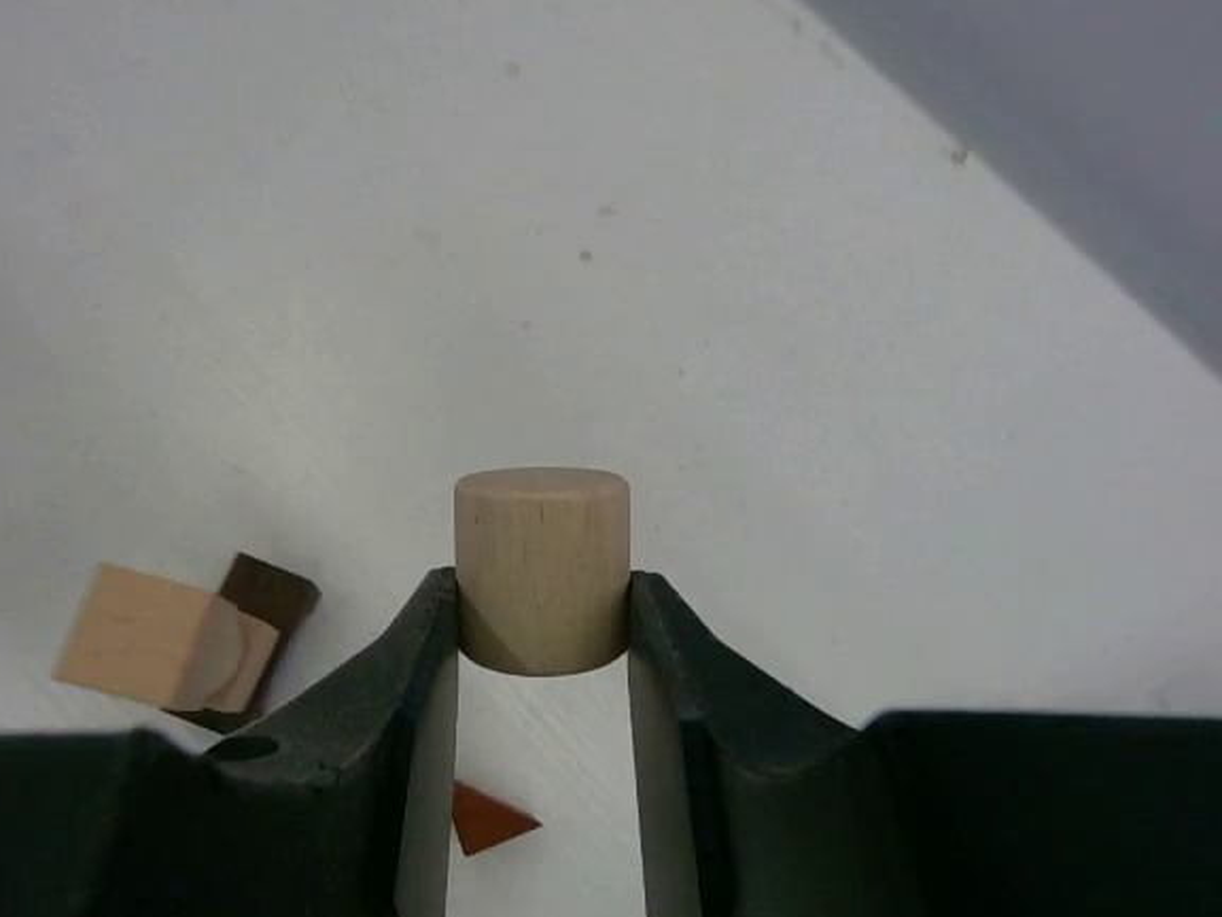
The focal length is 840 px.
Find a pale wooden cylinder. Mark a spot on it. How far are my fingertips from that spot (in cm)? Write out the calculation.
Where the fingertips would meet: pixel (552, 570), depth ≈ 14.9 cm
Pale wooden cylinder: pixel (544, 531), depth ≈ 12.2 cm
Forward = object depth - fingertip depth = 12.2 - 14.9 = -2.7 cm
Right of the fingertips ≈ -0.1 cm
Down from the fingertips ≈ -0.9 cm
Total distance = √(forward² + right² + down²) = √((-2.7)² + (-0.1)² + (-0.9)²) = 2.8 cm
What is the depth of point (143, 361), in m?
0.32
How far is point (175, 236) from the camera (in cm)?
33.1
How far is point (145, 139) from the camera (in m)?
0.34
